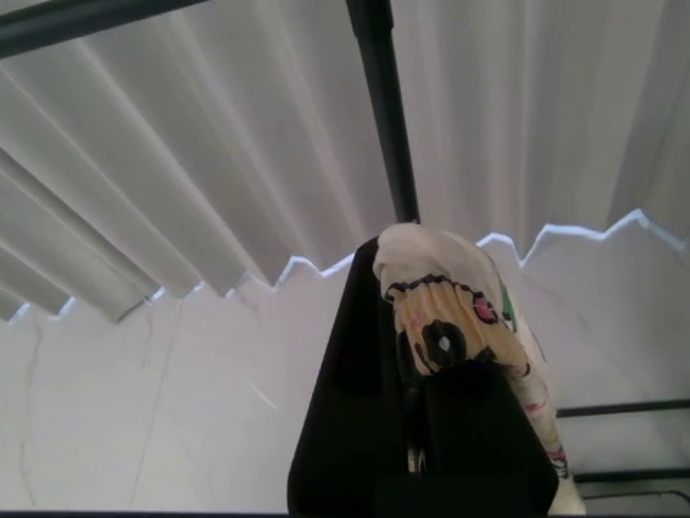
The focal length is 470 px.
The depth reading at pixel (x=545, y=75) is 0.93 m.
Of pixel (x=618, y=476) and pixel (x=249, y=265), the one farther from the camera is pixel (x=249, y=265).
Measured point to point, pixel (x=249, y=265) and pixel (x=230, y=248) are 0.08 m apart.
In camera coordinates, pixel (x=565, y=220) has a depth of 1.32 m.
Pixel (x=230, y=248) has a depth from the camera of 1.40 m.
